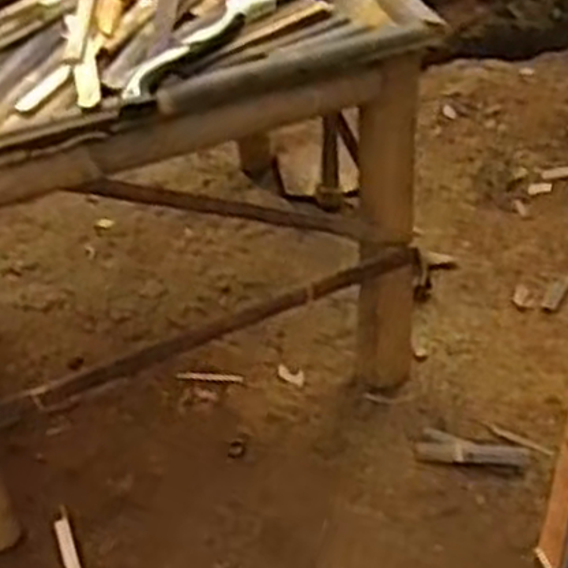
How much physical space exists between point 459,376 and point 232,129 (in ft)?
2.23

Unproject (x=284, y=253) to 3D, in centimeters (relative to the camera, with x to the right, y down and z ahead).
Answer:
(0.1, -6.2, 211.0)

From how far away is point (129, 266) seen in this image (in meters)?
2.07

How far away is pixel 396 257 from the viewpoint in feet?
5.27

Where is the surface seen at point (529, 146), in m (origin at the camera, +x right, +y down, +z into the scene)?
(0.570, -0.319, 2.441)

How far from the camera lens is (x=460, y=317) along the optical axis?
191.4 cm

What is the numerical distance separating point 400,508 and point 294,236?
2.280ft

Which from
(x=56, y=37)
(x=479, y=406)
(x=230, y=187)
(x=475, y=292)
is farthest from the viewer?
(x=230, y=187)

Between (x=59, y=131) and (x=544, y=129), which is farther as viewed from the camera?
(x=544, y=129)

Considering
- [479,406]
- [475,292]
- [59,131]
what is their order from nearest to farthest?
[59,131] → [479,406] → [475,292]

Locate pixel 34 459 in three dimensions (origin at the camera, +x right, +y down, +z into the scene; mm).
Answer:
(-420, 296, 1761)

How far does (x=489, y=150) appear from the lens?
2410mm

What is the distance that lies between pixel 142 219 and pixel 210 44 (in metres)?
0.94

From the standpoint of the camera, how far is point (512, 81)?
8.737ft

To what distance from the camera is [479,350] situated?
184.6cm

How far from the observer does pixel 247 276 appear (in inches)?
80.92

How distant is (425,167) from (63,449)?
3.383 ft

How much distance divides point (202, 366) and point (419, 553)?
0.53 metres

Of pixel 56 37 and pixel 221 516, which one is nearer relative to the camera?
pixel 56 37

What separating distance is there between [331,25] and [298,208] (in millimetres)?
848

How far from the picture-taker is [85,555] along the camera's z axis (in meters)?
1.58

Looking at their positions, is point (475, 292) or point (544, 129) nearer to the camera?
point (475, 292)

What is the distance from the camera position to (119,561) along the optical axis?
157.7 centimetres
